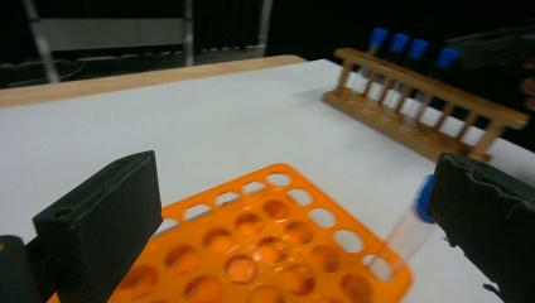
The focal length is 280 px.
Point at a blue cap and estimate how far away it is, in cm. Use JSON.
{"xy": [448, 56], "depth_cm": 32.6}
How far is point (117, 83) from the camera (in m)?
0.439
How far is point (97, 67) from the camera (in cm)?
180.7
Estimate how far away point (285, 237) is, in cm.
16.8
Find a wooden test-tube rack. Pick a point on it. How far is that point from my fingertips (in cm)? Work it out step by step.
Where the fingertips would meet: pixel (290, 170), depth ≈ 11.4 cm
Wooden test-tube rack: pixel (429, 142), depth ≈ 36.7 cm
Ahead = object depth − fingertip depth = 36.7 − 11.4 = 25.3 cm
Right of the fingertips ≈ 20.9 cm
Down from the fingertips ≈ -2.1 cm
Distance = √(ahead² + right² + down²) = √(25.3² + 20.9² + (-2.1)²) = 32.9 cm
